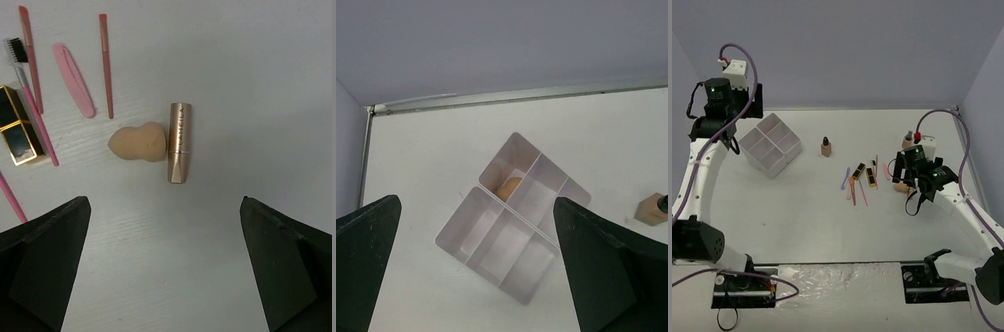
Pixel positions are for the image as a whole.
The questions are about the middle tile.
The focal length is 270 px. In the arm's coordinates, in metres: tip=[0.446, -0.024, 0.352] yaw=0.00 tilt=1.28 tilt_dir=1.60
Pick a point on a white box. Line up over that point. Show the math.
White box: pixel (510, 249)
Spot straight below the gripper: (501, 256)
Gap right in the image ≈ 0.015 m
Gap up in the image ≈ 0.013 m
Image right, in the arm's axes = (cos(yaw), sin(yaw)) = (cos(0.00), sin(0.00)) = (1.000, 0.000)
Image up, in the arm's axes = (-sin(yaw), cos(yaw)) = (0.000, 1.000)
Move = gap right · image right + gap up · image up = 0.015 · (1.000, 0.000) + 0.013 · (0.000, 1.000) = (0.015, 0.013) m
Goal = tip + move = (0.446, -0.024) + (0.015, 0.013) = (0.461, -0.011) m
Distance to move = √(0.015² + 0.013²) = 0.01985 m
Lined up before moving (within 0.02 m)? 0.01985 < 0.02, so yes
